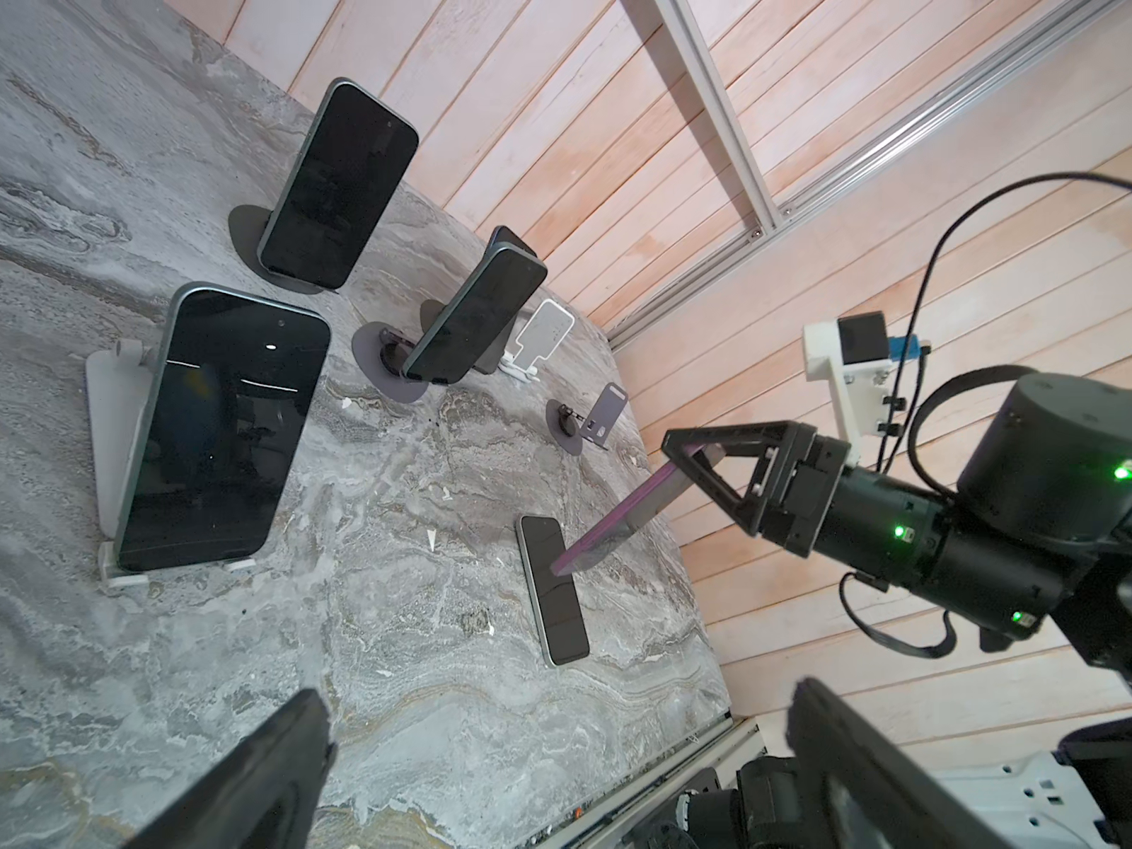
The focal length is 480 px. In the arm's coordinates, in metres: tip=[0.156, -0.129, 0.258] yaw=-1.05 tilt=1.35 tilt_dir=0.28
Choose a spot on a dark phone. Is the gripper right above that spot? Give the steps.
Dark phone: at (554, 596)
Where the gripper would land: (139, 843)
Gap right in the picture ~ 0.270 m
Gap up in the picture ~ 0.212 m
Picture right, in the arm's axes = (cos(yaw), sin(yaw)) = (cos(-1.05), sin(-1.05)) = (0.498, -0.867)
Picture up, in the arm's axes = (-sin(yaw), cos(yaw)) = (0.867, 0.498)
Move = gap right * picture right + gap up * picture up = 0.270 * (0.498, -0.867) + 0.212 * (0.867, 0.498) = (0.318, -0.129) m
Goal = tip + move = (0.156, -0.129) + (0.318, -0.129) = (0.474, -0.258) m
Distance to move = sqrt(0.318**2 + (-0.129)**2) = 0.343 m
Lined up (within 0.02 m)? 0.343 >= 0.02, so no
